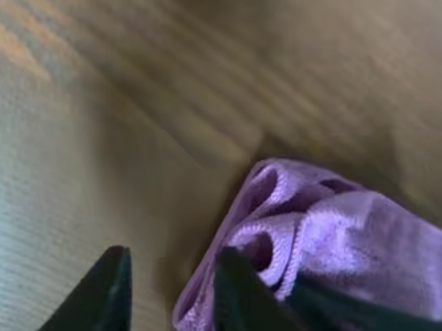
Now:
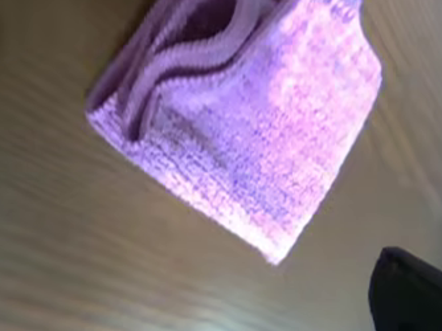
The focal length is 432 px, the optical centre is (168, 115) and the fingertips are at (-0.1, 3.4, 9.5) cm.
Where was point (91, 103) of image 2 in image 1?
[177, 315]
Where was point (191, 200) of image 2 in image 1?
out of view
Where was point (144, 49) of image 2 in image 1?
[210, 274]
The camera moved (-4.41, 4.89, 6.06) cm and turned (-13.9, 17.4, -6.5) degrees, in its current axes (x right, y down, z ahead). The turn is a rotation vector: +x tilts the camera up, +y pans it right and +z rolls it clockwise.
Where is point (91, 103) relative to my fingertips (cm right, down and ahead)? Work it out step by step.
Same point in image 1: (177, 315)
Lens distortion: small
Corrected for the turn = (177, 315) rotated by (13.9, -17.4, 6.5) degrees = (30, 197)
Shift in y = 197 - 103 = 94 px
Pixels from centre = 197 - 115 = 82 px
Depth = (focal length × move down - pixels from centre × move ahead) / shift = (432 × 4.89 - 82 × 6.06) / 94 = (2112.48 - 496.92) / 94 = 1615.56 / 94 = 17.2 cm
Right of the camera = (x - centre x) × depth / focal length = (91 - 168) × 17.2 / 432 = -3.1 cm
Down from the camera = (y - centre y) × depth / focal length = (103 - 115) × 17.2 / 432 = -0.5 cm
From the fingertips = (right, down, depth) - fingertips = (-3.1, -0.5, 17.2) - (-0.1, 3.4, 9.5) = (-3.0, -3.9, 7.7) cm
If I closed now, would that point be between the fingertips? no
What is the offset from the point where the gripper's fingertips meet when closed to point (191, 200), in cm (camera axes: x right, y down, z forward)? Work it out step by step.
Same point in image 1: out of view, so can't triangulate
Depth by eye ≈ 17.7 cm
Right of the camera = (x - centre x) × depth / focal length = (191 - 168) × 17.7 / 432 = 0.9 cm
Down from the camera = (y - centre y) × depth / focal length = (200 - 115) × 17.7 / 432 = 3.5 cm
From the fingertips = (right, down, depth) - fingertips = (0.9, 3.5, 17.7) - (-0.1, 3.4, 9.5) = (1.0, 0.1, 8.2) cm
If I closed now, would that point be between the fingertips? no
